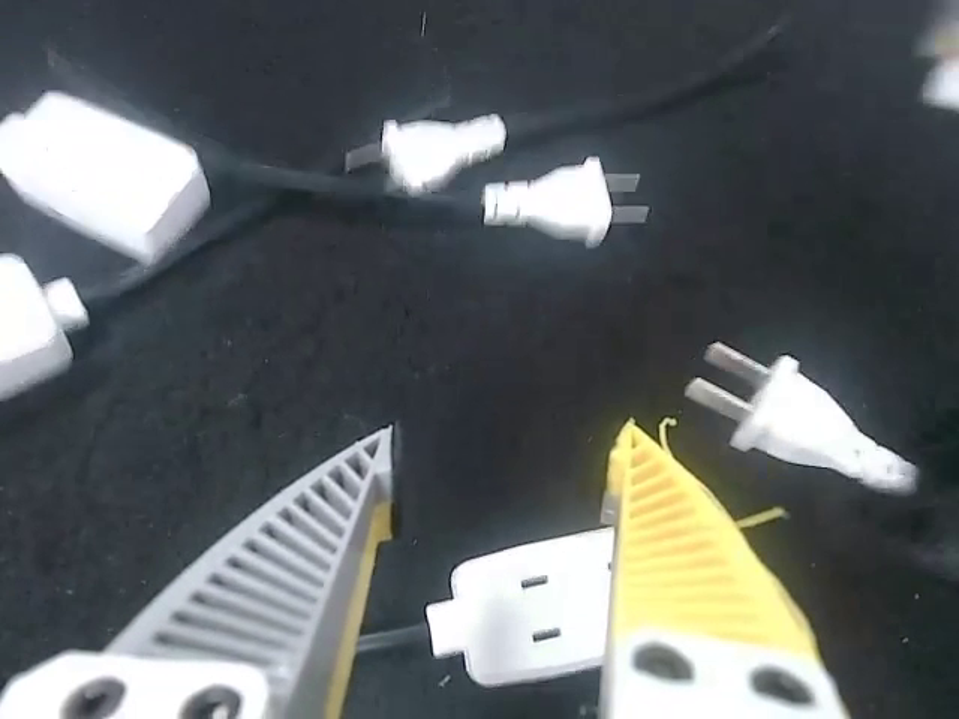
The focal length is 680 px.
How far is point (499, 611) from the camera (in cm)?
15.6
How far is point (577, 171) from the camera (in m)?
0.21
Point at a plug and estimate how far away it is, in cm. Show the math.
Pixel: (567, 205)
Edge pixels: (554, 170), (572, 238)
Size in the image = √((572 - 554)² + (238 - 170)²) = 70 px
Physical size ≈ 2.3 cm
Distance = focal length × physical size / size in the image = 680 × 2.3 / 70 = 22.3 cm
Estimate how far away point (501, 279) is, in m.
0.21
